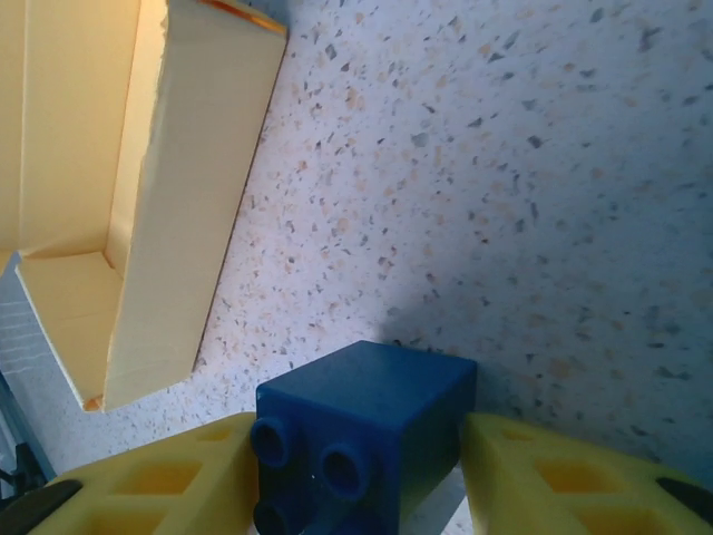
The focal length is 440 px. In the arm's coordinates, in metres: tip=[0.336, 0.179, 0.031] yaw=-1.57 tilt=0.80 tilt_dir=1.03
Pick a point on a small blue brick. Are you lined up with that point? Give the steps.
Small blue brick: pixel (354, 440)
Where the gripper would land if lowered vertically: (364, 434)
Offset right in the image: about 0.011 m (measured parallel to the ground, though from here the point appears left of the landing spot)
Offset up in the image: about 0.007 m
Image right, in the arm's axes = (cos(yaw), sin(yaw)) = (cos(-1.57), sin(-1.57)) = (0.001, -1.000)
Image up, in the arm's axes = (-sin(yaw), cos(yaw)) = (1.000, 0.001)
Move = offset right * image right + offset up * image up = 0.011 * (0.001, -1.000) + 0.007 * (1.000, 0.001) = (0.007, -0.011) m
New position = tip + move = (0.336, 0.179) + (0.007, -0.011) = (0.343, 0.168) m
Distance to move = sqrt(0.007^2 + (-0.011)^2) = 0.013 m
Lined up (within 0.02 m)? 0.013 < 0.02, so yes
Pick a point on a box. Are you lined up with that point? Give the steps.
Box: pixel (132, 122)
Where the gripper would land if lowered vertically: (364, 434)
Offset right in the image: about -0.154 m
Offset up in the image: about 0.096 m
Image right, in the arm's axes = (cos(yaw), sin(yaw)) = (cos(-1.57), sin(-1.57)) = (0.001, -1.000)
Image up, in the arm's axes = (-sin(yaw), cos(yaw)) = (1.000, 0.001)
Move = offset right * image right + offset up * image up = -0.154 * (0.001, -1.000) + 0.096 * (1.000, 0.001) = (0.096, 0.154) m
New position = tip + move = (0.336, 0.179) + (0.096, 0.154) = (0.432, 0.333) m
Distance to move = sqrt(0.096^2 + 0.154^2) = 0.181 m
Lined up (within 0.02 m)? 0.181 >= 0.02, so no
